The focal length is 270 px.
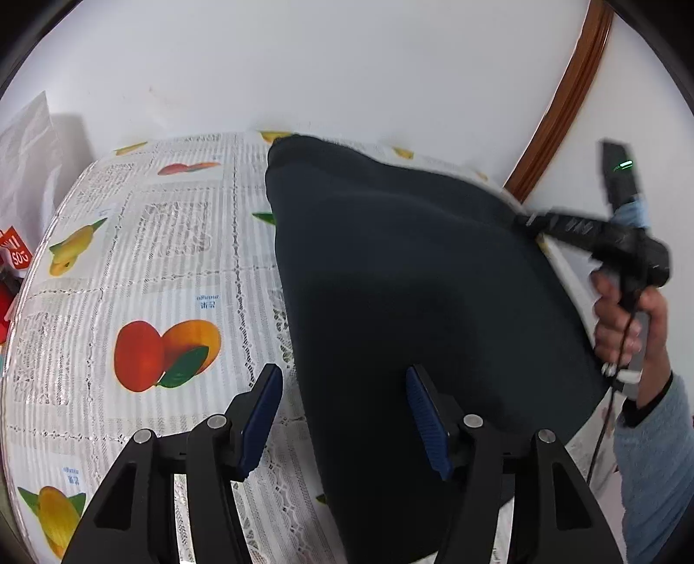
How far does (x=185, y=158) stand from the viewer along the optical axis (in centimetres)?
27.7

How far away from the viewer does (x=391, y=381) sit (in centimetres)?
12.0

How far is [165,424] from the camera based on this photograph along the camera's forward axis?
12.3 centimetres

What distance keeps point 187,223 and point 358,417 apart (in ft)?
0.74

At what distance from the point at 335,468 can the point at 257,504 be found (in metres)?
0.06

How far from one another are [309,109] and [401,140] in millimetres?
198

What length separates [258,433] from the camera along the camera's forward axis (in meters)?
0.08

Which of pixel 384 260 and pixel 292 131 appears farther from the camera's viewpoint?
pixel 292 131

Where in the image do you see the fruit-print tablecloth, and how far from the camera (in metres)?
(143,269), 0.176 metres

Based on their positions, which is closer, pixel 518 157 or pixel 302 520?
pixel 302 520

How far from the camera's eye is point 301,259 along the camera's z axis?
151mm

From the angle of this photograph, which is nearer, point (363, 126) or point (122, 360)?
point (122, 360)

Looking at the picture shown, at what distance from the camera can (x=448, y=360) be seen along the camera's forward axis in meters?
0.14

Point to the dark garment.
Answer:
[416, 303]

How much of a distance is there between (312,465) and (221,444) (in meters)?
0.09

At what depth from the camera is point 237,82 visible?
0.28 m

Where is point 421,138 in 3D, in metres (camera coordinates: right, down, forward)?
(0.162, -0.329, 0.461)

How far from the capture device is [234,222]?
23.1 centimetres

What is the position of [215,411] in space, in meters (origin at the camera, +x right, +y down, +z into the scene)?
(-0.077, 0.068, 0.139)
